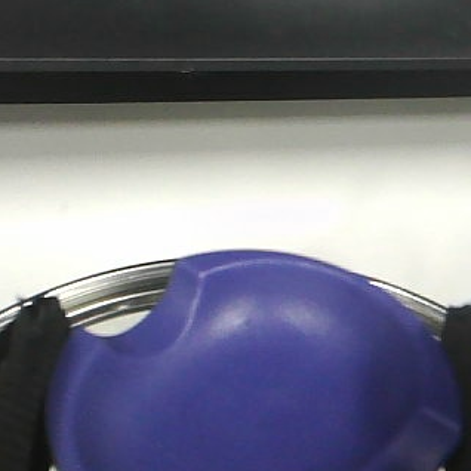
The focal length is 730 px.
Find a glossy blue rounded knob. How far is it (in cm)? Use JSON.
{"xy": [279, 397], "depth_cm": 10.7}
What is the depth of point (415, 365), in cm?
9.7
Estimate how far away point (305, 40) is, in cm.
38.1
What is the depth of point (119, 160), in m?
0.423
